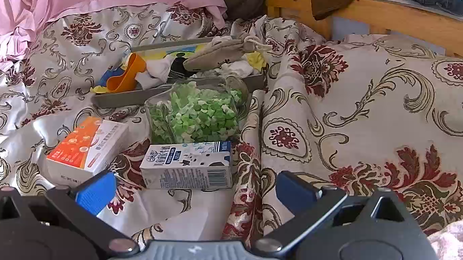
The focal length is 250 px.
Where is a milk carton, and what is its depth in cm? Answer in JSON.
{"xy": [186, 165], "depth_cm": 29.9}
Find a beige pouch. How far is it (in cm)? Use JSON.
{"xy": [216, 53], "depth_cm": 46.1}
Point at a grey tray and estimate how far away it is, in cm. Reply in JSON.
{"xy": [125, 99], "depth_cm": 51.2}
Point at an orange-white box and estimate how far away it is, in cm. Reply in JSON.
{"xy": [85, 149], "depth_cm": 32.2}
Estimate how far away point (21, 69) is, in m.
0.685
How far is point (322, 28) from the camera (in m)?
0.580
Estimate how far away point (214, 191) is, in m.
0.286
